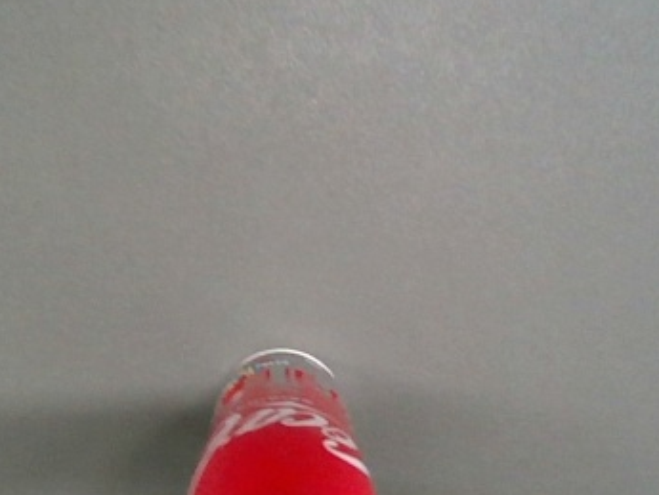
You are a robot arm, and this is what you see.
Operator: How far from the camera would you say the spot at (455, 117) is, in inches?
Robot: Roughly 11.7in
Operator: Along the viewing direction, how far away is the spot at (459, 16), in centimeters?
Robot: Roughly 29.5cm
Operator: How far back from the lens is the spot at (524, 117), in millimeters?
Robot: Roughly 299mm
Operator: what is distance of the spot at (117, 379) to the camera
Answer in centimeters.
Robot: Roughly 28.7cm
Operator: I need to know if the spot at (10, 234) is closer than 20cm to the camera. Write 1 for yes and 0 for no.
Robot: 0
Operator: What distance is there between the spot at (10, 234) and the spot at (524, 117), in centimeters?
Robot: Roughly 20.8cm
